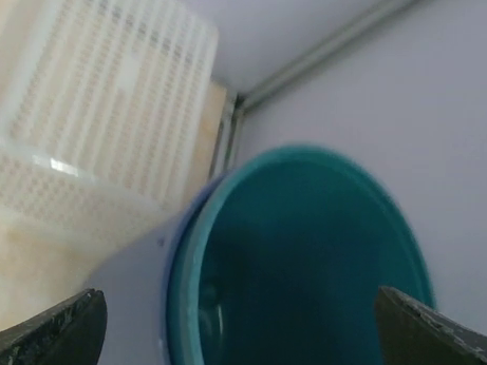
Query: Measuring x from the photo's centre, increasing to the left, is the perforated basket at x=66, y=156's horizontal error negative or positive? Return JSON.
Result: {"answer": "positive"}
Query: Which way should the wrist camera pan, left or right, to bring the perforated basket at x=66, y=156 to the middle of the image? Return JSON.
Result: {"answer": "left"}
